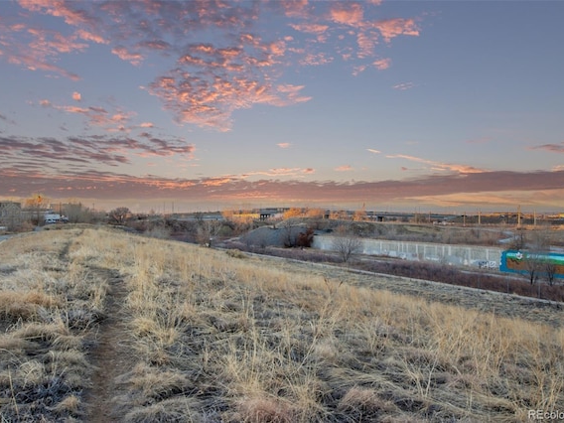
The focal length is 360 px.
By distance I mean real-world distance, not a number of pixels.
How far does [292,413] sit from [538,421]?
2.57 meters

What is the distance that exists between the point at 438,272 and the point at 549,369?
32.7 meters

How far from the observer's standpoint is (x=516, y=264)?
122ft

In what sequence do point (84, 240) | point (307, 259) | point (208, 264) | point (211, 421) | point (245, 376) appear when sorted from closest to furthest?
point (211, 421) → point (245, 376) → point (208, 264) → point (84, 240) → point (307, 259)

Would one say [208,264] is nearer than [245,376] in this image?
No

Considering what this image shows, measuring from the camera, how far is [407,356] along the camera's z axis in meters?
5.39

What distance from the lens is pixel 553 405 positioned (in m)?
4.01

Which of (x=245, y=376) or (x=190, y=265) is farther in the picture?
(x=190, y=265)

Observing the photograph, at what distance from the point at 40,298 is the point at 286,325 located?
4414 mm

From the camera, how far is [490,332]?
7.81 m

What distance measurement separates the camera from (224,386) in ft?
13.1

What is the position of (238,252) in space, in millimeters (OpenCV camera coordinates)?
(-5103, 4897, 42528)

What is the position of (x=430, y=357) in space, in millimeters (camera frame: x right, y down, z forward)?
(2201, 2179, 5413)

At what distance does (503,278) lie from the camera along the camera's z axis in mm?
33712

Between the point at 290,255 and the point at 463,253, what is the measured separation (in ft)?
73.9

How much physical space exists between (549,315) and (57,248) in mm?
28206

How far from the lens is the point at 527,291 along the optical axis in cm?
2861

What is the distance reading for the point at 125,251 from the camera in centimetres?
1889

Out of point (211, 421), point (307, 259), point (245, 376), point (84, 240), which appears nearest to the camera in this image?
point (211, 421)

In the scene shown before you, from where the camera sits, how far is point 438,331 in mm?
6814

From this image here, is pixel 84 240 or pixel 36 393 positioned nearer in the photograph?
pixel 36 393

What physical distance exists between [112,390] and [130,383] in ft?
0.66

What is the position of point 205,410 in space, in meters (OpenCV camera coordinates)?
(-0.77, 2.00, 3.60)
